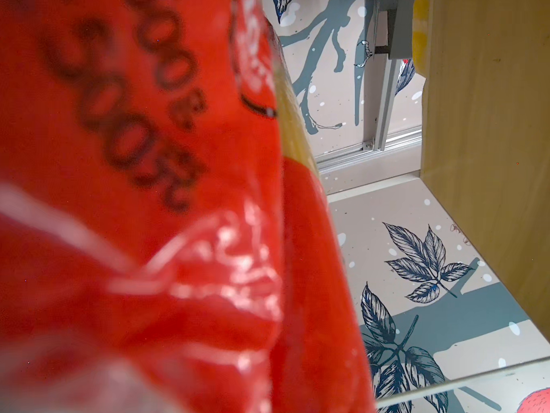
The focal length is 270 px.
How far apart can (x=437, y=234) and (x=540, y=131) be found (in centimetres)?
59.0

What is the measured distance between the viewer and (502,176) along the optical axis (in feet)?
0.57

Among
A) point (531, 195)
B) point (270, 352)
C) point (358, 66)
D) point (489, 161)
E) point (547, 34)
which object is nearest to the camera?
point (270, 352)

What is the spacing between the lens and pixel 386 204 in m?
0.72

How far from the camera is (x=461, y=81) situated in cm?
19.4

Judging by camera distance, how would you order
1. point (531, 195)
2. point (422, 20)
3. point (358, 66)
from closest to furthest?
point (531, 195) → point (422, 20) → point (358, 66)

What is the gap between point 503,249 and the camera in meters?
0.19

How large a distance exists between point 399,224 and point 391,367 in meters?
0.31

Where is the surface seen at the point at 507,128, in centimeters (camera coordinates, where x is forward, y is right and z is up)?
(15.9, 15.1, 4.7)

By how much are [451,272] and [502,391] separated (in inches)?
9.00

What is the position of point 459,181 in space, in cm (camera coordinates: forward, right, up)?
(23.3, 17.0, 2.1)

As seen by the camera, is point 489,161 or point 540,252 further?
point 489,161

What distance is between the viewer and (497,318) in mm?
559

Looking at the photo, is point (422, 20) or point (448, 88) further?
point (422, 20)

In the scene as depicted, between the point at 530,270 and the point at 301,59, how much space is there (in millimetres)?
499

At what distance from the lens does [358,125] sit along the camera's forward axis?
71.8 cm

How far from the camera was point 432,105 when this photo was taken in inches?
9.63

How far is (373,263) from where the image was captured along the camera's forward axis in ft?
2.21

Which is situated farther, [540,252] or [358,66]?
[358,66]

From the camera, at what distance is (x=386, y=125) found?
66.1cm

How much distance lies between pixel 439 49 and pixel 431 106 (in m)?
0.05

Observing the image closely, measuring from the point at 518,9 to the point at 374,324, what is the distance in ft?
2.04

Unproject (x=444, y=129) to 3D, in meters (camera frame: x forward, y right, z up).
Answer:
(0.233, 0.157, 0.067)
